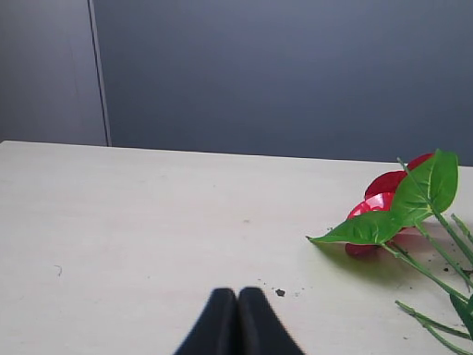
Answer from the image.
The along-axis distance from the fingertips to the flower located at x=379, y=193 works out to 36.1 cm.
To bring the tool in line with the flower located at x=379, y=193, nudge it right.
